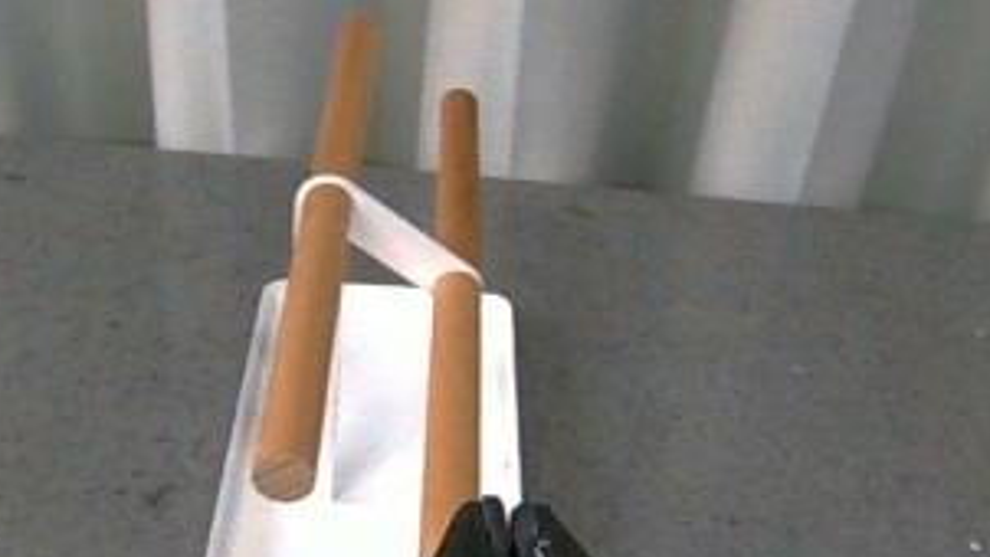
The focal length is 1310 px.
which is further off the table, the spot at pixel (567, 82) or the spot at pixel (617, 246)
It's the spot at pixel (567, 82).
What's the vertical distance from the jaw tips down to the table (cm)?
The drop is 26.2 centimetres.
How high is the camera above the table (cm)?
It's 33.6 centimetres up.
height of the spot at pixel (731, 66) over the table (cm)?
It's 6.8 centimetres up.
